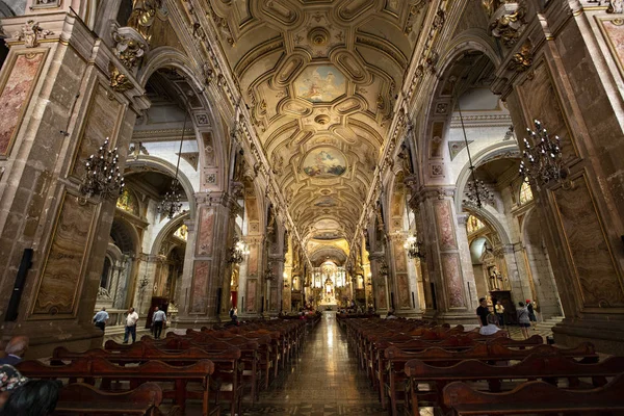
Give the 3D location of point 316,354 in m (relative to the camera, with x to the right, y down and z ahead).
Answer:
(0.12, 3.79, 7.92)

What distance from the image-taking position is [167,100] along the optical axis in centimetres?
1076

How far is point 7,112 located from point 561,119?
21.9 feet

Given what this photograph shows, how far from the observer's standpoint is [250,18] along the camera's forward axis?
10.5m

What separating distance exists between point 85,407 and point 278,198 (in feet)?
60.3

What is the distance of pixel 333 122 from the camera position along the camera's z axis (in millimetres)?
17312

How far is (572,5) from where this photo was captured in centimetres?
365

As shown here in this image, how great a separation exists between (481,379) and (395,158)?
12120 millimetres

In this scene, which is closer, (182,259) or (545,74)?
(545,74)

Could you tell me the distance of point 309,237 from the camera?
3925cm

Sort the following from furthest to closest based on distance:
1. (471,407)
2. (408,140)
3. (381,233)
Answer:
(381,233) → (408,140) → (471,407)

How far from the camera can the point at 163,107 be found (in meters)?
11.1

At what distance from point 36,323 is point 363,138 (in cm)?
1638

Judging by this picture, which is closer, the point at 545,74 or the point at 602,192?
the point at 602,192

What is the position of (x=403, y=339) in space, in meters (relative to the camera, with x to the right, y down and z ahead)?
(1.29, 1.86, 4.33)

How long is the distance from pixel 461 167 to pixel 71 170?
1116 cm

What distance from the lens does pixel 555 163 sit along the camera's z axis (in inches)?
149

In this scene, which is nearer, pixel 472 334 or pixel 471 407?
pixel 471 407

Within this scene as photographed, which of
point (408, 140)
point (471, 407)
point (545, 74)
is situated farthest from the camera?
point (408, 140)

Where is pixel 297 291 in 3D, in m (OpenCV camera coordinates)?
(-1.41, 8.41, 30.69)

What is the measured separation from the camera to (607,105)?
3266 millimetres

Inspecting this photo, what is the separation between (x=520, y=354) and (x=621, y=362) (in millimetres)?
803

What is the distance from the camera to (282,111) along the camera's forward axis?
15789 millimetres
